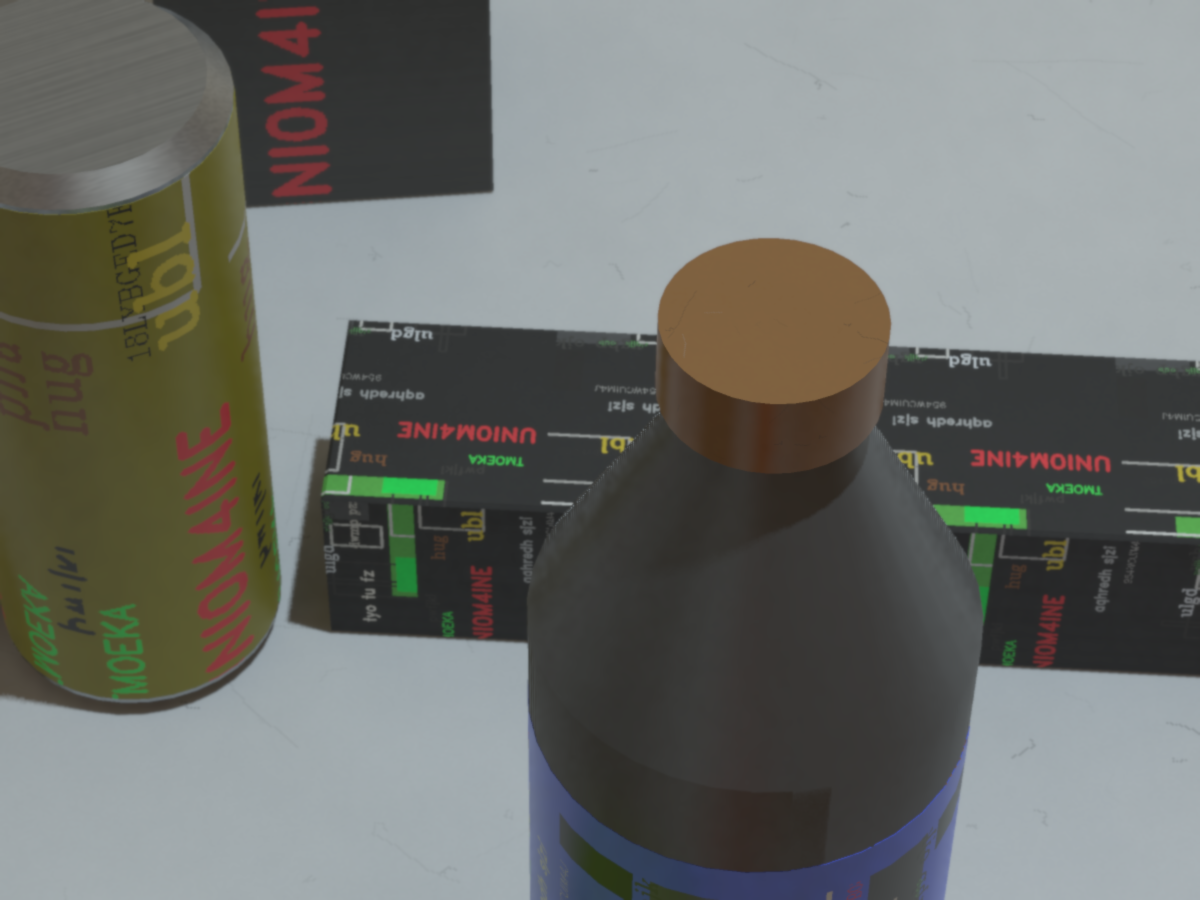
### In terms of distance to the camera, which is greater: the can near (128, 357) or the bottle near (753, 617)?
the can

### Tell me which of point (361, 130) and point (120, 559) is more distant from the lens.
point (361, 130)

### camera to point (245, 82) distance pls
around 0.687m

### For this image, determine the depth of point (234, 573).
around 0.605m

### Find the depth of point (126, 630).
around 0.602m

### Depth estimate for point (1189, 541), please.
around 0.601m

